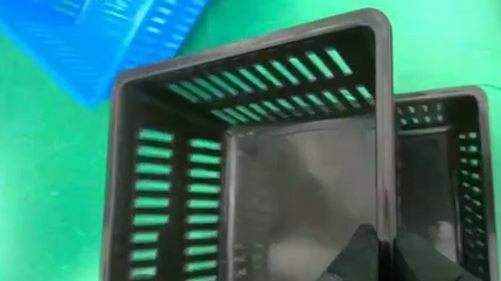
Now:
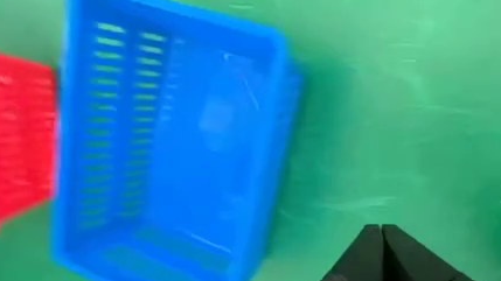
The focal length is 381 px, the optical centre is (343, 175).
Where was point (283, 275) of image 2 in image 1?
hidden
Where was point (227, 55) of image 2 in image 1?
out of view
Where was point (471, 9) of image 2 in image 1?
out of view
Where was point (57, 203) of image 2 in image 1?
out of view
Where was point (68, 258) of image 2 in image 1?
out of view
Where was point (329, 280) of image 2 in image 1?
on the gripper
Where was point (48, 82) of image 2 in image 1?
out of view
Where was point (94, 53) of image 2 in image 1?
out of view
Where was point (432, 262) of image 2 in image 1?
on the gripper
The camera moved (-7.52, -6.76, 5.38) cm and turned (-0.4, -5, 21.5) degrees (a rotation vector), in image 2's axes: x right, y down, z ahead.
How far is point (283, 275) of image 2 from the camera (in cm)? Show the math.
In image 1: hidden, so can't triangulate
Depth ≈ 23.6 cm
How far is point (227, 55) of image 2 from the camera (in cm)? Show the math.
In image 1: out of view, so can't triangulate
Depth ≈ 21.7 cm
